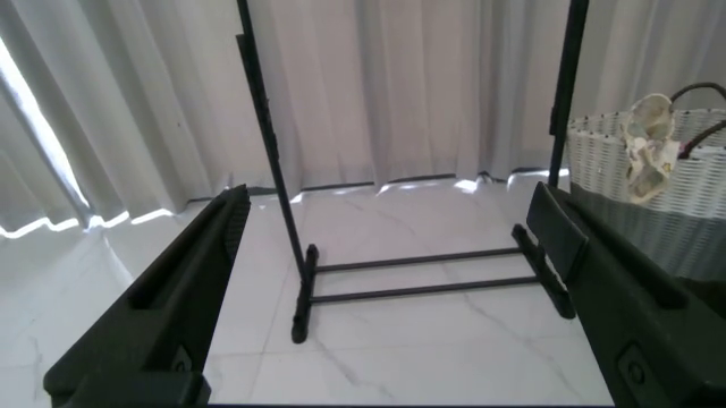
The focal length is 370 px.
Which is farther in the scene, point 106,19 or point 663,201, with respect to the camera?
point 106,19

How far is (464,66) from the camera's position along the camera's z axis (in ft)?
4.57

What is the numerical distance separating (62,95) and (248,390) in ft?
4.38

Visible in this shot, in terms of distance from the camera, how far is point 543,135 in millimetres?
1523

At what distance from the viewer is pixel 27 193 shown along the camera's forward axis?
5.304 feet

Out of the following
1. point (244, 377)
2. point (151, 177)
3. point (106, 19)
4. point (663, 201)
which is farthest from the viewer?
point (151, 177)

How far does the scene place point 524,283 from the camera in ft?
3.50

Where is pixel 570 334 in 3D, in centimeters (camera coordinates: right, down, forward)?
(51.8, 32.5, 90.7)

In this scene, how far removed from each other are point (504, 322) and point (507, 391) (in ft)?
0.65

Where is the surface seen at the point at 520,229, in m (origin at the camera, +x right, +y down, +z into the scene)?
(0.541, 0.086, 1.253)

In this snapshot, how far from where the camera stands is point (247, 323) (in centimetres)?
104.9

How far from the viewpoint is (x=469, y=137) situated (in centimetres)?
151.4

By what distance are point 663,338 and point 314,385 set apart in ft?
2.80

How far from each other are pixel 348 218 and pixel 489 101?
28.56 inches

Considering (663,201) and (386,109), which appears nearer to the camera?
(663,201)

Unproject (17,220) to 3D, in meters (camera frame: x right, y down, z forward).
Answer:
(-1.575, 0.074, 1.663)

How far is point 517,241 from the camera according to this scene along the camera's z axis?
1.24 meters

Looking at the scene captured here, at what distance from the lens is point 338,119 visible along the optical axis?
1523 millimetres

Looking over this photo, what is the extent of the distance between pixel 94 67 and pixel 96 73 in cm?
2.1

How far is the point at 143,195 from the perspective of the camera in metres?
1.62

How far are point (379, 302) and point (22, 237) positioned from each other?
166.4 cm

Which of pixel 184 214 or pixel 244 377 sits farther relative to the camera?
pixel 184 214

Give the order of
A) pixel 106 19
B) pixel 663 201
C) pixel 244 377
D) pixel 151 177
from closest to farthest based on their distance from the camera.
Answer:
pixel 663 201
pixel 244 377
pixel 106 19
pixel 151 177
